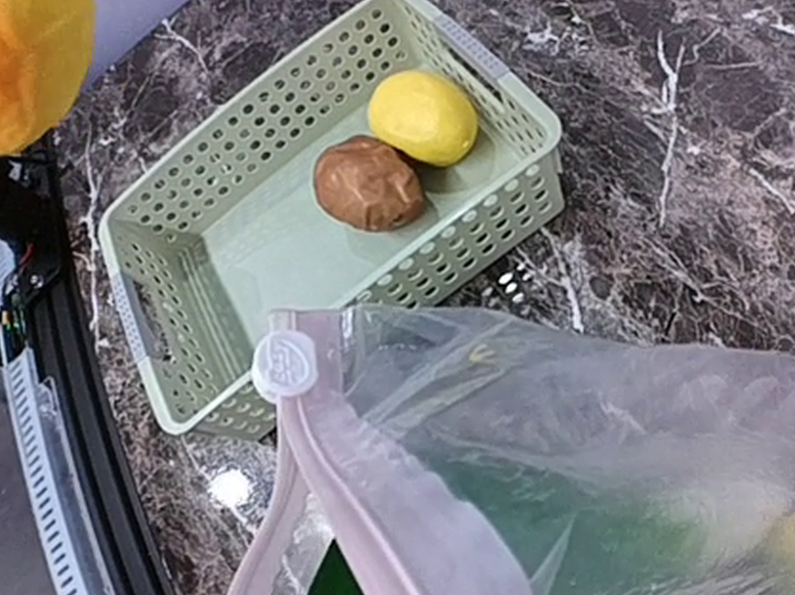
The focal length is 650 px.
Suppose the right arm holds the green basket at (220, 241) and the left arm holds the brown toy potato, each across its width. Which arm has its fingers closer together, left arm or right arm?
left arm

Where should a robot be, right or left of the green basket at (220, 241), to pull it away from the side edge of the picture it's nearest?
right

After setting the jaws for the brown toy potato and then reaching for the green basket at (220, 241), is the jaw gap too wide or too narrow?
too narrow

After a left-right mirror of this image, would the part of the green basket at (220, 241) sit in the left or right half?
right

